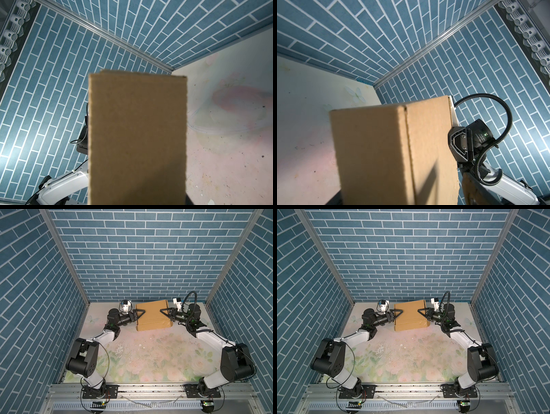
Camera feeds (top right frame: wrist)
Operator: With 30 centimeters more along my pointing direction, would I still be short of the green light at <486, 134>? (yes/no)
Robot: No
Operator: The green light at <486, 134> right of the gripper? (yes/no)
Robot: Yes
